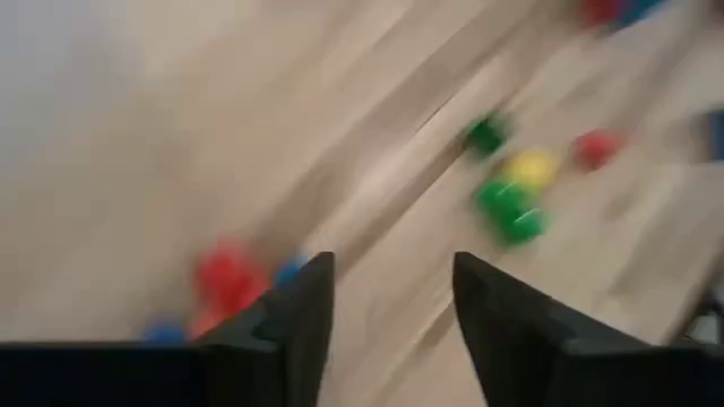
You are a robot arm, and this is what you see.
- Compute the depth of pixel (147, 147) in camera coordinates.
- 262 millimetres
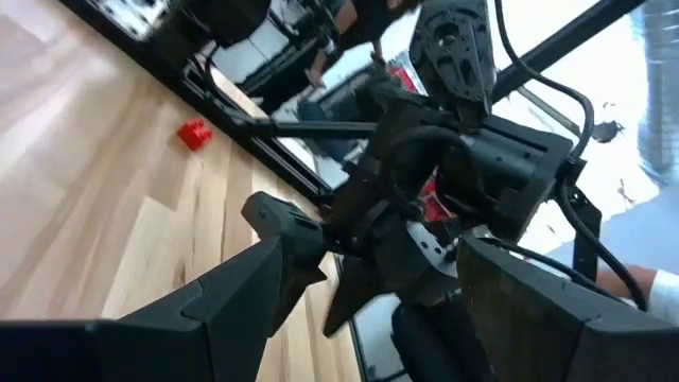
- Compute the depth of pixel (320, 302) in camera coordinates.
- 458 millimetres
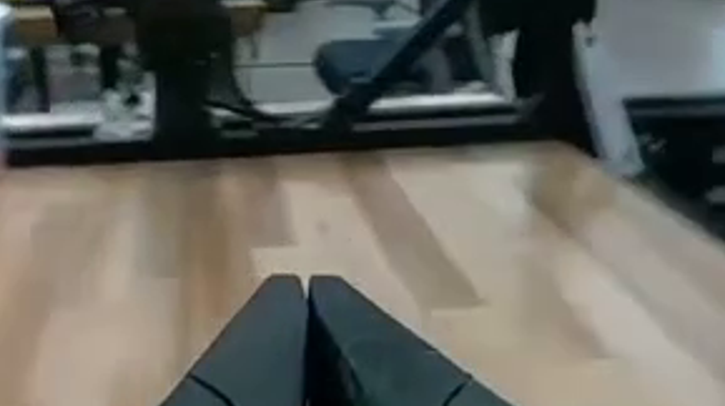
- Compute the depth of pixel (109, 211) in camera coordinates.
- 627 millimetres
